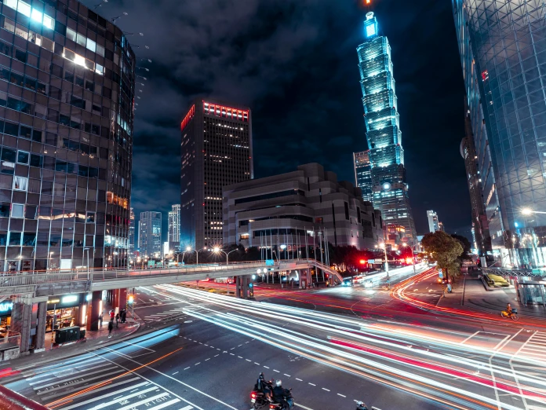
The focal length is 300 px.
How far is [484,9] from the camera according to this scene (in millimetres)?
56811

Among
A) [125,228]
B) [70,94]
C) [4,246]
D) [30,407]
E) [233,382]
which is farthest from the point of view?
[125,228]

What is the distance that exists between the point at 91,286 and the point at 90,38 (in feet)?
133

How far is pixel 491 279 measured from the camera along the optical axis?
68947mm

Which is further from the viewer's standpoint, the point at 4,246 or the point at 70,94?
the point at 70,94

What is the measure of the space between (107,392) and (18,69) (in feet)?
139

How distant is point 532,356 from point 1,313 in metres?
52.1

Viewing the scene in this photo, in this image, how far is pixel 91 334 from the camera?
110 feet

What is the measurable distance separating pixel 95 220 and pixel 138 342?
23424 millimetres

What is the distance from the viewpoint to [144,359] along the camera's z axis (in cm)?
2430

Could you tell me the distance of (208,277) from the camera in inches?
1663

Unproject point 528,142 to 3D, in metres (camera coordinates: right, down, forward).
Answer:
(40.25, -9.85, 49.46)

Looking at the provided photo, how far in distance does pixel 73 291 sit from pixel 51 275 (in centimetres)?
279

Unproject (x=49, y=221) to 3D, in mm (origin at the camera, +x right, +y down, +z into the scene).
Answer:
(-30196, 2182, 39849)

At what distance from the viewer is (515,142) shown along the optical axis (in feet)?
169

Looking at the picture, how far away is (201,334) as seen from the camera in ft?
102

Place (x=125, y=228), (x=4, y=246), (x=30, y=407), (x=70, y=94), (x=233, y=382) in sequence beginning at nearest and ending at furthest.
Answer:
(x=30, y=407), (x=233, y=382), (x=4, y=246), (x=70, y=94), (x=125, y=228)

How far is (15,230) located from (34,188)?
19.2 ft

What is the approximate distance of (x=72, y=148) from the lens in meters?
43.4

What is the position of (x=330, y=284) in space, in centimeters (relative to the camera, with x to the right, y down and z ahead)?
(1450, 2027, 7771)

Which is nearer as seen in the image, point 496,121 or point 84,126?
point 84,126

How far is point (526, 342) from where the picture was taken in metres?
26.4

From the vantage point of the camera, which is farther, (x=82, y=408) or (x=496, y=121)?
(x=496, y=121)
